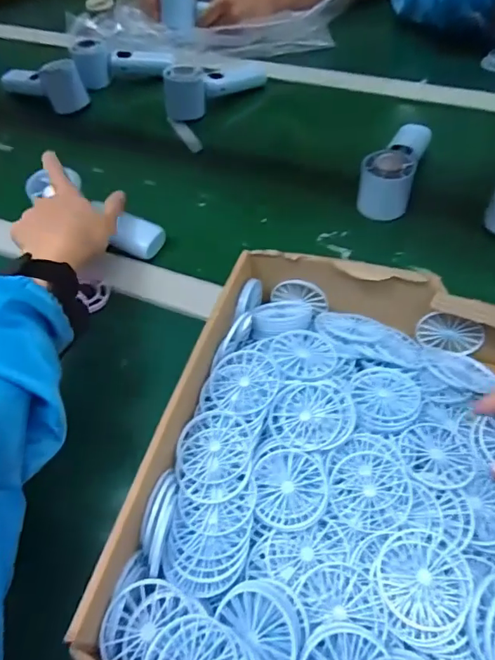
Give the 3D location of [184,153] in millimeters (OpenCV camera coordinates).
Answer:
(-82, -230, 619)

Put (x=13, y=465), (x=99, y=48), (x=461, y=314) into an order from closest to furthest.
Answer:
(x=13, y=465) → (x=461, y=314) → (x=99, y=48)

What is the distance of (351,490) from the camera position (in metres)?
0.310

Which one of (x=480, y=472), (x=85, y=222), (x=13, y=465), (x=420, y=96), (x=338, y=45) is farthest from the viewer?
(x=338, y=45)

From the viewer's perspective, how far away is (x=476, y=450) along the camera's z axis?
0.326 meters

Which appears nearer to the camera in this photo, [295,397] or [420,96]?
[295,397]

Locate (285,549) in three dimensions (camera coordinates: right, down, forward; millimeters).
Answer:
(24, 137, 298)

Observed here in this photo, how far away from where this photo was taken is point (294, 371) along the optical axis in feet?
1.168

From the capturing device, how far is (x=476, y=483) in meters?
0.312

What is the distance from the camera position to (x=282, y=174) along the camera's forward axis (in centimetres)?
64.4

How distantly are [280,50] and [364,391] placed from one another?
25.18 inches

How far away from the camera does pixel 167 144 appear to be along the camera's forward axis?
0.633 metres

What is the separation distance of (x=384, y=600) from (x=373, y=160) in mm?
412

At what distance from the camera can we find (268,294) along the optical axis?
424mm

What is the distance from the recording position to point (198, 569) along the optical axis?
287 mm

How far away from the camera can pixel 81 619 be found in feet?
0.794

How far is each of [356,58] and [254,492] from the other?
0.783m

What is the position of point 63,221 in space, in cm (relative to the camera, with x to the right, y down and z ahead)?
(-16.2, -9.5, 41.8)

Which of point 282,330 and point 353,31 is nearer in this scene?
point 282,330

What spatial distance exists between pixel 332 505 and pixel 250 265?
19.7cm

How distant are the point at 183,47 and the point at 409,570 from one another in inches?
31.58

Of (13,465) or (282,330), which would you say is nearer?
(13,465)

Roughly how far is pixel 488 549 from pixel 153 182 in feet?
1.672
